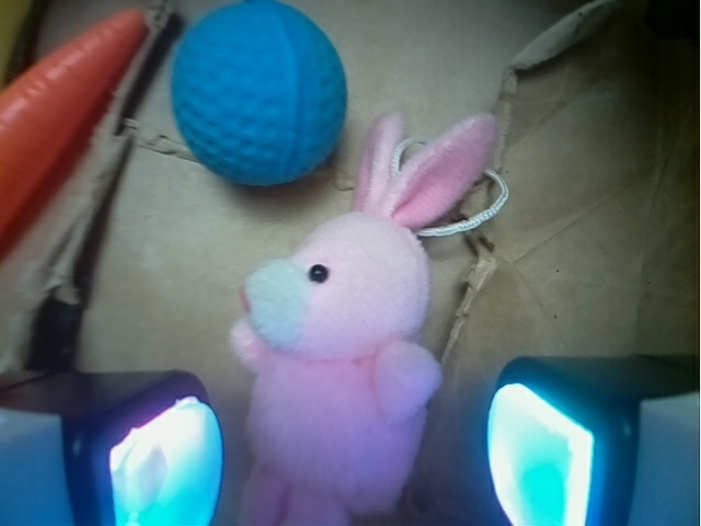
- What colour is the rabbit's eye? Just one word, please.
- Black
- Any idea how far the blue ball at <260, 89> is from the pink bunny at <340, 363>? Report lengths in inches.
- ~2.2 inches
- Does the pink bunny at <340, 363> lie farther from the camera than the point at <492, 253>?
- No
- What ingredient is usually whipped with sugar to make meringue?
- Egg whites
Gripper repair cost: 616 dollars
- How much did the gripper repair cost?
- 616 dollars
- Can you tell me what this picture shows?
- A soft toy rabbit lies on worn brown cardboard near a dimpled ball and an orange object, with two glowing gripper fingers at the bottom edge.
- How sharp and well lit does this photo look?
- It is a bit soft and hazy, with bright glowing light near the bottom corners.
